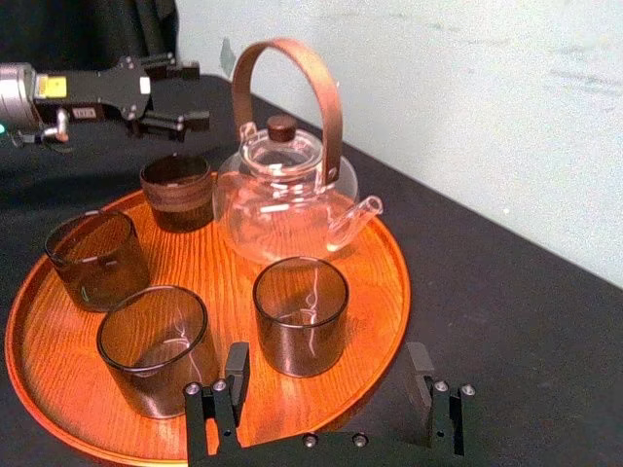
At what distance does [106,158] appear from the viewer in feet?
1.80

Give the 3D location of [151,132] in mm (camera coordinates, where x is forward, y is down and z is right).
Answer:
(368, -103, -157)

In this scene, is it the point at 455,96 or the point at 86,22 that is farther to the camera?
the point at 86,22

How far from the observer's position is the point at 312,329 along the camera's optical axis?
0.24 meters

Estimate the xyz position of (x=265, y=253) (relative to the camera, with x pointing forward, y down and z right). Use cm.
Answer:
(34.6, 1.3, -4.4)

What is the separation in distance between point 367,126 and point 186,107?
360mm

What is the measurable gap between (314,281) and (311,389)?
0.258ft

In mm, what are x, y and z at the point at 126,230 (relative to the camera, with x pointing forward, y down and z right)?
(333, -8, -164)

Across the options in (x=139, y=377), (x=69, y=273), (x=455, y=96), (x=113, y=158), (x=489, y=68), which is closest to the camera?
(x=139, y=377)

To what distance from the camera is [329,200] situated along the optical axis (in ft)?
1.08

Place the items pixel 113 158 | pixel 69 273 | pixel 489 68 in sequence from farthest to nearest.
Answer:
pixel 113 158 → pixel 489 68 → pixel 69 273

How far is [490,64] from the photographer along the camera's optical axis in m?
0.37

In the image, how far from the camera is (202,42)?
87.2 centimetres

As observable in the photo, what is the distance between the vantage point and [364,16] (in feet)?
1.56

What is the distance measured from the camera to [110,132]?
614mm

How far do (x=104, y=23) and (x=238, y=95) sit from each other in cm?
76.6

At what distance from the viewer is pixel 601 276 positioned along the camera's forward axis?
1.202 feet

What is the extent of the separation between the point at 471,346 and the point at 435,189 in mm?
246

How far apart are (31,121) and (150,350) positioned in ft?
0.80

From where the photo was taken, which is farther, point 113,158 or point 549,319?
point 113,158

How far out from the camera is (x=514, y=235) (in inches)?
16.07

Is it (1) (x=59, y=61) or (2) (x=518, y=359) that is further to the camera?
(1) (x=59, y=61)

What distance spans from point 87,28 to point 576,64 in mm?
988
